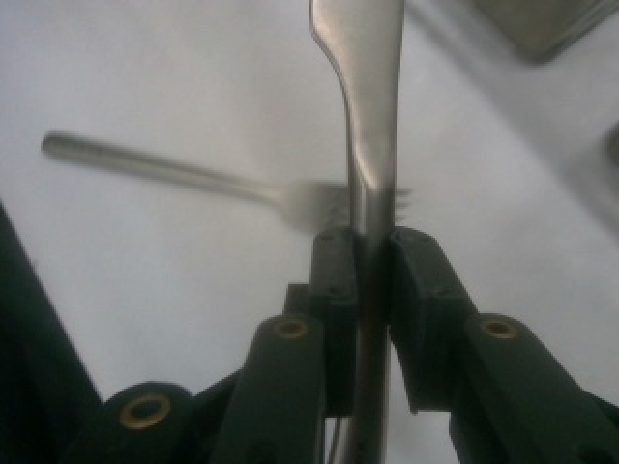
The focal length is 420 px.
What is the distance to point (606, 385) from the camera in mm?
152

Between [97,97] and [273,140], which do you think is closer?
[273,140]

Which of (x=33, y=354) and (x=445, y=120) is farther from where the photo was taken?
(x=33, y=354)

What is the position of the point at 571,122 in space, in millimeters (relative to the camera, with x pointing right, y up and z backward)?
(113, 47, -174)

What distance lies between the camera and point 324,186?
0.619 feet

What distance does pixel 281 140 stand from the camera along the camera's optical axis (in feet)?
0.66

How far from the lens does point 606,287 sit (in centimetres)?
15.9

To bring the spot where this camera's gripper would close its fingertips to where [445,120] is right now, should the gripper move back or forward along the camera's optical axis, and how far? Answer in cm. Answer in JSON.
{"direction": "forward", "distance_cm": 7.4}

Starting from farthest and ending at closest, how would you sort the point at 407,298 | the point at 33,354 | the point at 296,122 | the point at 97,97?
the point at 33,354 → the point at 97,97 → the point at 296,122 → the point at 407,298

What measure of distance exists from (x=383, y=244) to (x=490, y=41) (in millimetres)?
153

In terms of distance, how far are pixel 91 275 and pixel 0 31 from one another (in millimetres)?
158

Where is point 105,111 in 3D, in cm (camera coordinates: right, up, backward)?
(-10.5, 6.3, -22.3)

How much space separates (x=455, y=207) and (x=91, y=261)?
0.17 metres

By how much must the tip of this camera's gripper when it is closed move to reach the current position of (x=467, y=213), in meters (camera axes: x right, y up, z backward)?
(0.052, 0.014, -0.064)

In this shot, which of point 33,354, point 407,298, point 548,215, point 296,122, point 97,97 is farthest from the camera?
point 33,354

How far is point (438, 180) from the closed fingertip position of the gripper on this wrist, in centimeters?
8.5

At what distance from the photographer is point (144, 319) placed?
0.20 metres

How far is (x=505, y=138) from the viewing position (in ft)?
0.58

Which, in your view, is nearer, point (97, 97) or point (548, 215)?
point (548, 215)

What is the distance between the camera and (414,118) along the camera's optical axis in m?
0.19

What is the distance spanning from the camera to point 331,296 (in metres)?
0.07

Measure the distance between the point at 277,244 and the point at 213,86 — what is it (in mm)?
89

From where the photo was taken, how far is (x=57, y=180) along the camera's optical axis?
22.0 cm

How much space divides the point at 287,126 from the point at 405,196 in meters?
0.07

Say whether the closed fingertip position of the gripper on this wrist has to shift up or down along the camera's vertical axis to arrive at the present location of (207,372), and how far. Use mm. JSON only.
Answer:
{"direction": "down", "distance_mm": 54}

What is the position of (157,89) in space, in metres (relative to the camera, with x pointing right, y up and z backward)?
(-0.077, 0.073, -0.219)

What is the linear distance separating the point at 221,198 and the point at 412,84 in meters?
0.10
